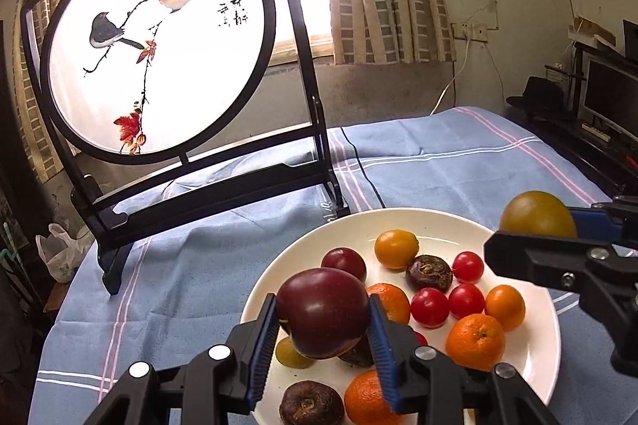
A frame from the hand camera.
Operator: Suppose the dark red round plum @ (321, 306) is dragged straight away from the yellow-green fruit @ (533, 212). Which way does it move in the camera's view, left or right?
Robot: left
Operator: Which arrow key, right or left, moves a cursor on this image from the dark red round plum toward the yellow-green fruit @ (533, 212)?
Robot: right
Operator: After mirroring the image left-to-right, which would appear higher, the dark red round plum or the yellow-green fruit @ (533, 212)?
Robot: the yellow-green fruit
